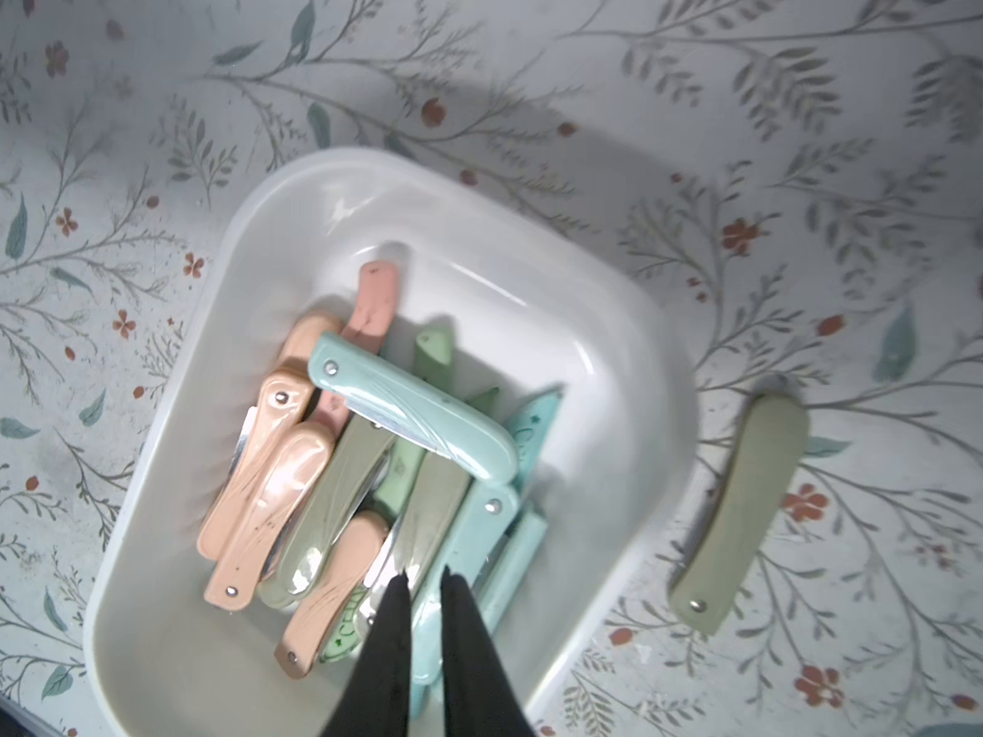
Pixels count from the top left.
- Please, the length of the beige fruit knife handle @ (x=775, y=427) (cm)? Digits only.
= 10.0
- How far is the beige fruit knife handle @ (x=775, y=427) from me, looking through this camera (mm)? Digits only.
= 161
